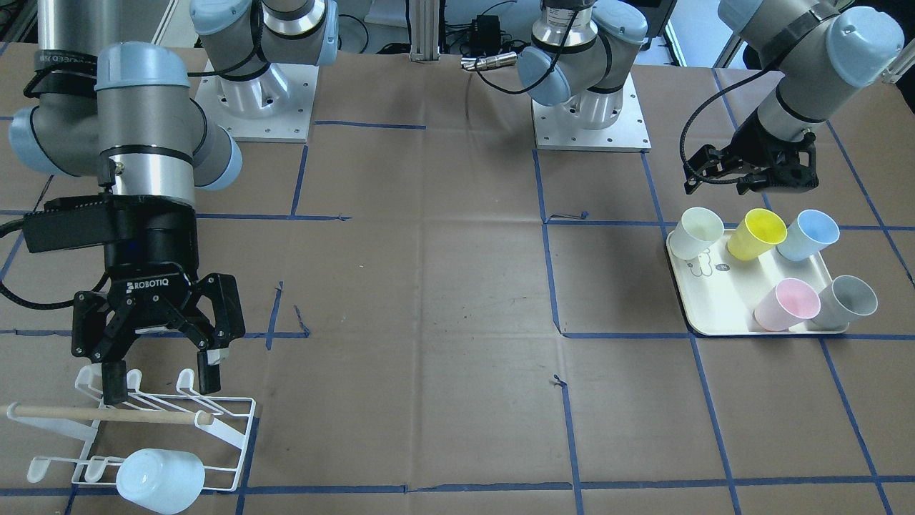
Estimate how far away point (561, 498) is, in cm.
73.8
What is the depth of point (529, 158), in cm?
106.4
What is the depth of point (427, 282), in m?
0.903
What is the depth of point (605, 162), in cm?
107.0
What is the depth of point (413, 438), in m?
0.769
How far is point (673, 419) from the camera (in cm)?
80.3
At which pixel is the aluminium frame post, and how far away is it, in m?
(424, 15), 1.090 m
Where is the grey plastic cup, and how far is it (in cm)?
(846, 298), 87.9 cm
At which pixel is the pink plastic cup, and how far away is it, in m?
(792, 302), 0.875 m
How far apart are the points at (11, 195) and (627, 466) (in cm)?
121.8
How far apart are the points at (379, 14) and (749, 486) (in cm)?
229.4
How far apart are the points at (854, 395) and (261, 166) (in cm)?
116.4
